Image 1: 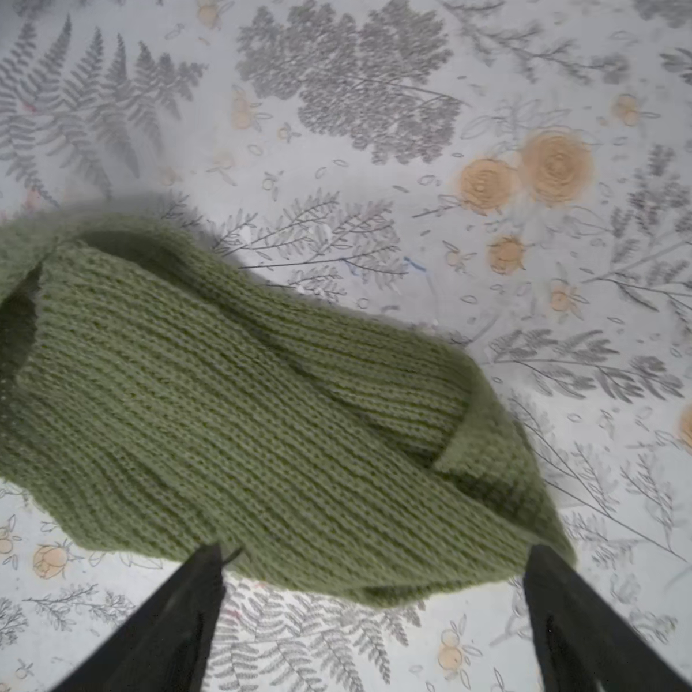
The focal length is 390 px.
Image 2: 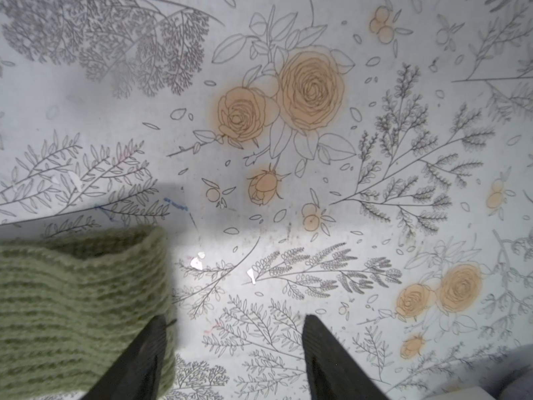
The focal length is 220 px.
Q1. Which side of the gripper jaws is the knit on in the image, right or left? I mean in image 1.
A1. Left.

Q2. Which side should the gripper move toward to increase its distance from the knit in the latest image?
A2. Right.

